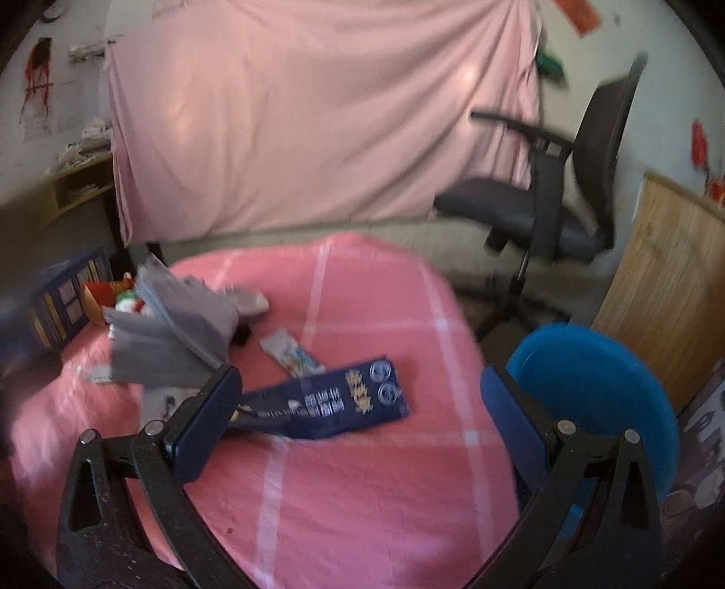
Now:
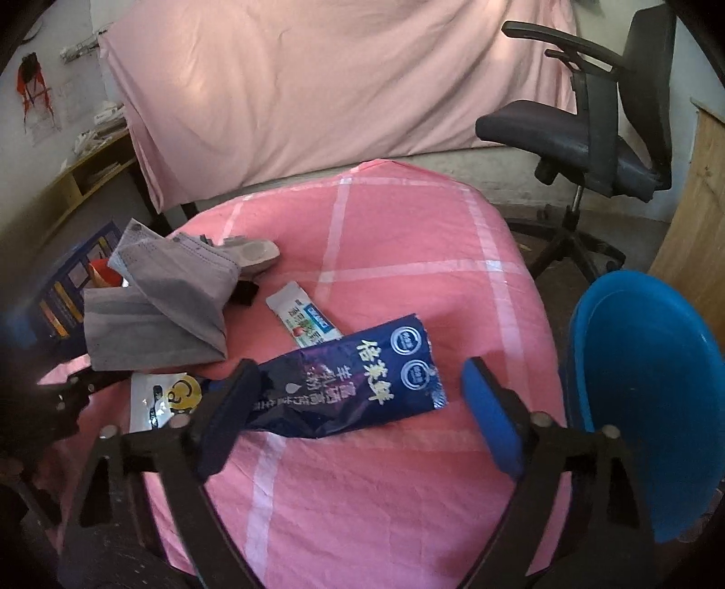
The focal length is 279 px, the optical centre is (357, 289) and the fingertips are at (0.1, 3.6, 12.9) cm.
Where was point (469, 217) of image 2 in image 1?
[423, 288]
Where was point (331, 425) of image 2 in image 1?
[326, 430]
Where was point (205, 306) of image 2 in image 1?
[215, 339]
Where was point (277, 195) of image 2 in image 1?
[264, 254]
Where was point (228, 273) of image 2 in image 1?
[231, 316]
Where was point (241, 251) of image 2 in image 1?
[238, 299]
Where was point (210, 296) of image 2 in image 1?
[221, 332]
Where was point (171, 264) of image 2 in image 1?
[191, 300]
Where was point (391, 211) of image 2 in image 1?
[362, 278]
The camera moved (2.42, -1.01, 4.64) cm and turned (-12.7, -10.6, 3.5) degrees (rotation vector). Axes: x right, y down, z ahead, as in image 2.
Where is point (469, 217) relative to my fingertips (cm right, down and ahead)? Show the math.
Match in image 1: (423, 288)
Lens distortion: too large to triangulate
Depth by eye ≈ 18.6 cm
Right of the camera ≈ 8.1 cm
Down from the camera ≈ -5.2 cm
From the fingertips = (right, down, depth) − fingertips = (8.1, -5.2, 18.6) − (0.1, 3.6, 12.9) = (8.0, -8.8, 5.7) cm
Between the fingers? no
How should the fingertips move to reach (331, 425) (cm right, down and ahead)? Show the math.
Match in image 1: (326, 430)
Lens distortion: too large to triangulate
Depth by eye ≈ 10.1 cm
Right of the camera ≈ -1.1 cm
Down from the camera ≈ 5.4 cm
From the fingertips = (right, down, depth) − fingertips = (-1.1, 5.4, 10.1) − (0.1, 3.6, 12.9) = (-1.2, 1.8, -2.8) cm
Between the fingers? maybe
